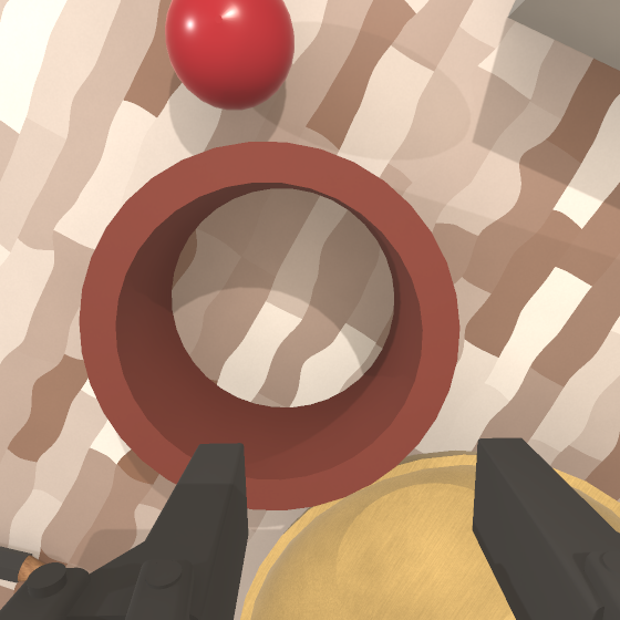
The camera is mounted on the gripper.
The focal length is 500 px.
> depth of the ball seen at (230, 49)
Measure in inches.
Close to 4.9 inches.
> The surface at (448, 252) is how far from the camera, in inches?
6.6 inches.
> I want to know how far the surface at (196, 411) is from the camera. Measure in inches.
About 6.0 inches from the camera.
